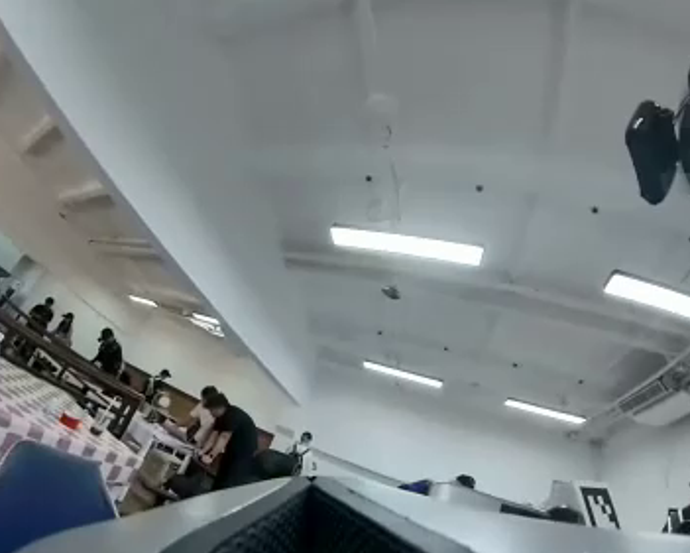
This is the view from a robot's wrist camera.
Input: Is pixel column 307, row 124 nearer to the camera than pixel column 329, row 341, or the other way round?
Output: pixel column 307, row 124
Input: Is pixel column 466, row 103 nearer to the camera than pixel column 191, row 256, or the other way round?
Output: pixel column 466, row 103
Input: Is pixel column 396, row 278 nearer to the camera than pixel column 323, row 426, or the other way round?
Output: pixel column 396, row 278
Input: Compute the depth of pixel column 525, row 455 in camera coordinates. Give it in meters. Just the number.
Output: 4.37
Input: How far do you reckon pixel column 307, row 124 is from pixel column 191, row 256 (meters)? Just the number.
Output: 1.64
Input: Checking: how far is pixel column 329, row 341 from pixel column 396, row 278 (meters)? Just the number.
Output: 2.21
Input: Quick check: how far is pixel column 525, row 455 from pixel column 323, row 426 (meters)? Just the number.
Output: 3.76
